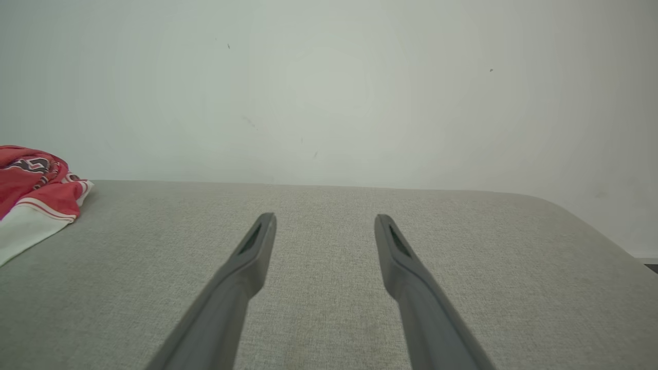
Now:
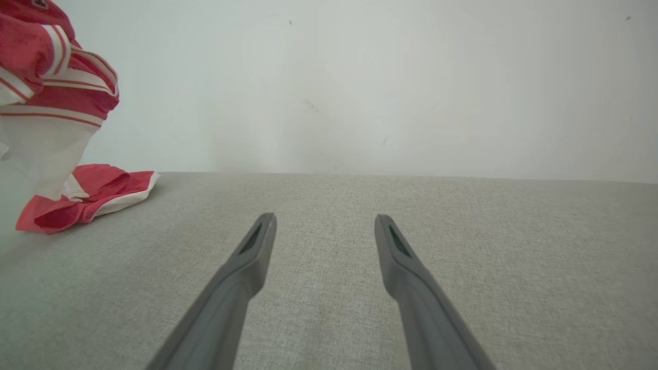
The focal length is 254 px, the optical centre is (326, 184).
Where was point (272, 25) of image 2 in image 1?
[213, 48]
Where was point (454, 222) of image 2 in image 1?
[348, 219]
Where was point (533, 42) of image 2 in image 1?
[424, 84]
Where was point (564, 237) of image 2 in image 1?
[421, 228]
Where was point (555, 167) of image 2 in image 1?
[446, 180]
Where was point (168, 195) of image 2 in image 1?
[102, 201]
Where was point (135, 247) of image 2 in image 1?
[70, 247]
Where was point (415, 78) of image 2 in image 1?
[337, 105]
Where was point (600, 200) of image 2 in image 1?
[456, 204]
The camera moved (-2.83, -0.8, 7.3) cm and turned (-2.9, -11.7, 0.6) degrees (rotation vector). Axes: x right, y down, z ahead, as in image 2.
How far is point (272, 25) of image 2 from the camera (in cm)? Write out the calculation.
In image 1: (213, 48)
Lens distortion: small
Without the rotation = (213, 48) rotated by (2.9, 11.7, -0.6) degrees = (267, 42)
Shift in y = 42 - 25 = 17 px
Pixels from centre = 42 - 184 = -142 px
Depth = (focal length × move down - pixels from centre × move ahead) / shift = (254 × (-0.8) - (-142) × 7.3) / 17 = (-203.2 - (-1036.6)) / 17 = 833.4 / 17 = 49.0 cm
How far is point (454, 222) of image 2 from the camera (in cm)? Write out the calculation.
In image 1: (348, 219)
Lens distortion: small
Without the rotation = (348, 219) rotated by (2.9, 11.7, -0.6) degrees = (402, 207)
Shift in x = 402 - 454 = -52 px
Pixels from centre = 402 - 326 = 76 px
Depth = (focal length × move right - pixels from centre × move ahead) / shift = (254 × (-2.83) - 76 × 7.3) / (-52) = (-718.82 - 554.8) / (-52) = -1273.62 / (-52) = 24.5 cm
